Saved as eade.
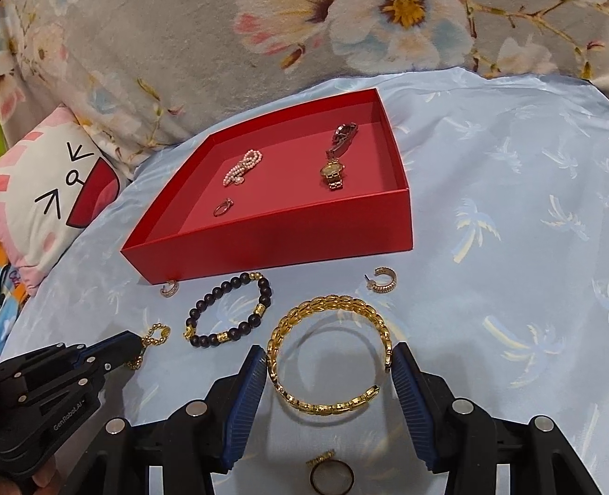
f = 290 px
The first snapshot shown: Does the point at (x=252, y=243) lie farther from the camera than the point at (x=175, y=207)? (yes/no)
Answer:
no
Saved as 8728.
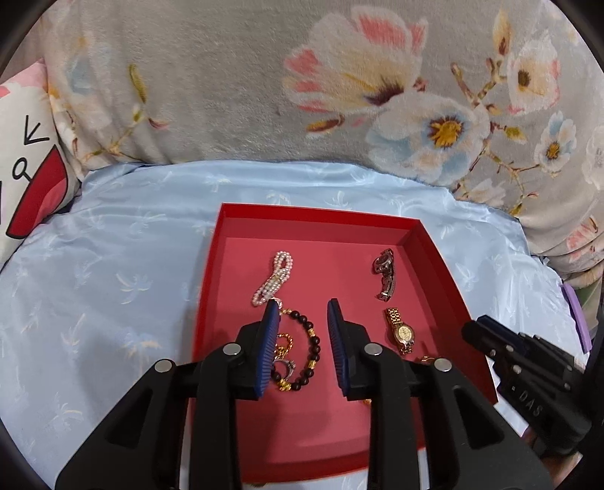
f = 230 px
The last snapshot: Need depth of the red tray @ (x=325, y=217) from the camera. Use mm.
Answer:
The depth of the red tray @ (x=325, y=217) is 254 millimeters.
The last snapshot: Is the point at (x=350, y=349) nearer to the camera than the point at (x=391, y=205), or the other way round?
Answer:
Of the point at (x=391, y=205) and the point at (x=350, y=349), the one in front from the camera's view is the point at (x=350, y=349).
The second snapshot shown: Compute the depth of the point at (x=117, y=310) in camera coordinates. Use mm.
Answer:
The camera sees the point at (x=117, y=310) at a depth of 167 millimeters.
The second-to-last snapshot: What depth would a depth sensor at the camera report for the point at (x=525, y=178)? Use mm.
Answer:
The distance from the camera to the point at (x=525, y=178) is 192 millimeters.
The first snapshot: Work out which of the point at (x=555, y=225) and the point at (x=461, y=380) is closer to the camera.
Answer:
In the comparison between the point at (x=555, y=225) and the point at (x=461, y=380), the closer to the camera is the point at (x=461, y=380).
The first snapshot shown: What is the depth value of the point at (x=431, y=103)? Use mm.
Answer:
The camera sees the point at (x=431, y=103) at a depth of 309 millimeters.
